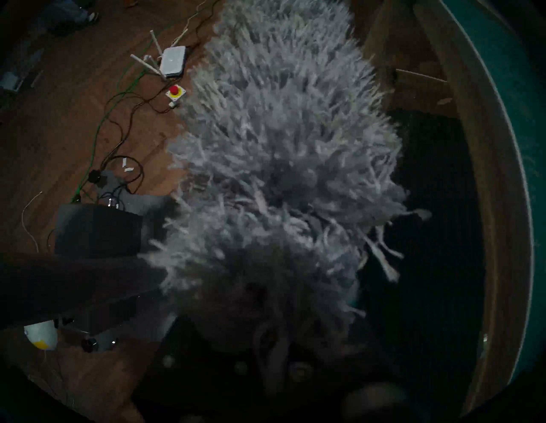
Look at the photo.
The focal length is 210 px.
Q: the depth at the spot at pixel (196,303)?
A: 6.4 cm
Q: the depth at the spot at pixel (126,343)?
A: 73.3 cm
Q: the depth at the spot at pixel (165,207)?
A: 76.2 cm
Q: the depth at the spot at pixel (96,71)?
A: 99.8 cm
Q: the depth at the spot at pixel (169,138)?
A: 90.8 cm
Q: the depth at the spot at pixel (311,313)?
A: 6.1 cm
